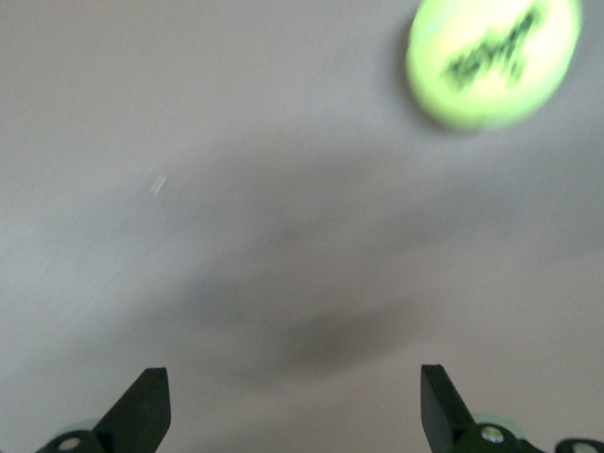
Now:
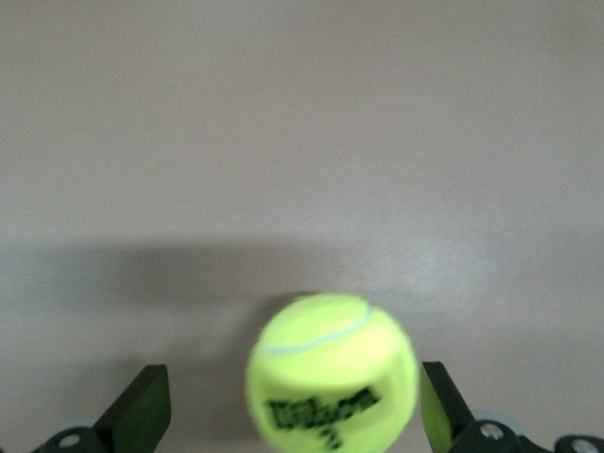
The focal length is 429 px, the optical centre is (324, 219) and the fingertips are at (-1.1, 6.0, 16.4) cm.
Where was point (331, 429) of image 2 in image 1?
[510, 61]
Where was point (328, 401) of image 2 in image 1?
[499, 38]
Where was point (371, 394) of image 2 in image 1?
[537, 16]
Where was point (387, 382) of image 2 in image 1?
[544, 2]
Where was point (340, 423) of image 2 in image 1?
[517, 52]
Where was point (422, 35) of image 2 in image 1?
out of view
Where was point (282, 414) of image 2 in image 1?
[460, 72]
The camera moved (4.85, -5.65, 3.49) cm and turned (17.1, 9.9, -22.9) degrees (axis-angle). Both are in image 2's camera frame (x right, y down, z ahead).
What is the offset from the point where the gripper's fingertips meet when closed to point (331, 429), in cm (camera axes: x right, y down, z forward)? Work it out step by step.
Same point in image 1: (510, 61)
Lens distortion: small
With the camera's turn undone = (510, 61) rotated by (-17.1, -9.9, 22.9) degrees = (441, 259)
Disparity in y = 259 − 429 = -170 px
Pixels from centre = 259 − 219 = 40 px
Depth = (focal length × move down − pixels from centre × move ahead) / disparity = (429 × (-5.65) − 40 × 3.49) / (-170) = (-2423.85 − 139.6) / (-170) = -2563.45 / (-170) = 15.1 cm
Right of the camera = (x − centre x) × depth / focal length = (331 − 324) × 15.1 / 429 = 0.2 cm
Down from the camera = (y − centre y) × depth / focal length = (429 − 219) × 15.1 / 429 = 7.4 cm
From the fingertips = (right, down, depth) − fingertips = (0.2, 7.4, 15.1) − (-1.1, 6.0, 16.4) = (1.3, 1.4, -1.3) cm
Would the fingertips close on that exact spot? maybe
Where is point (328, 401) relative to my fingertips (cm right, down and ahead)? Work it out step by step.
Same point in image 1: (499, 38)
Lens distortion: small
With the camera's turn undone = (499, 38) rotated by (-17.1, -9.9, 22.9) degrees = (438, 237)
Disparity in y = 237 − 401 = -164 px
Pixels from centre = 237 − 219 = 18 px
Depth = (focal length × move down − pixels from centre × move ahead) / disparity = (429 × (-5.65) − 18 × 3.49) / (-164) = (-2423.85 − 62.82) / (-164) = -2486.67 / (-164) = 15.2 cm
Right of the camera = (x − centre x) × depth / focal length = (328 − 324) × 15.2 / 429 = 0.1 cm
Down from the camera = (y − centre y) × depth / focal length = (401 − 219) × 15.2 / 429 = 6.4 cm
From the fingertips = (right, down, depth) − fingertips = (0.1, 6.4, 15.2) − (-1.1, 6.0, 16.4) = (1.2, 0.4, -1.2) cm
Would the fingertips close on that exact spot? yes
